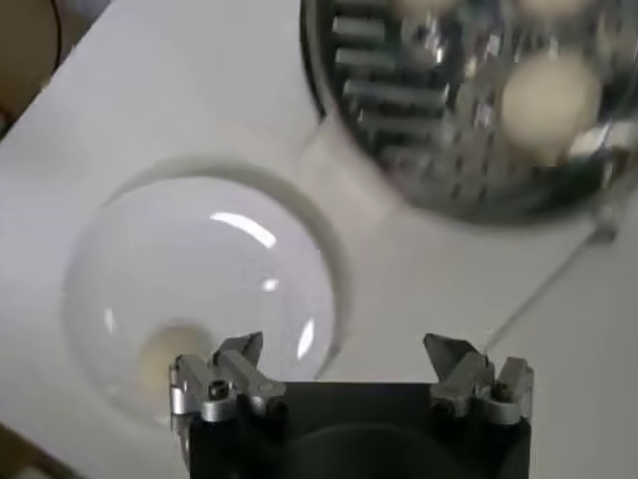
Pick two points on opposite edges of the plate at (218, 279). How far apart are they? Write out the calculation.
Actual size: about 29.6 cm
Edge pixels: (66, 325), (323, 254)
Apparent size = sqrt((323 - 66)^2 + (325 - 254)^2) = 267 px
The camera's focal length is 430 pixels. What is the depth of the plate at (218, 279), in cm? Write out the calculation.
Distance from the camera = focal length * actual size / apparent size = 430 * 29.6 / 267 = 47.7 cm
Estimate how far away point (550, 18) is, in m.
0.350
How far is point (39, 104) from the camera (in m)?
0.456
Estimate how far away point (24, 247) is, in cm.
48.1
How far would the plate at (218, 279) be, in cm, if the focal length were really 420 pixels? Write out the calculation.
Distance from the camera = focal length * actual size / apparent size = 420 * 29.6 / 267 = 46.6 cm
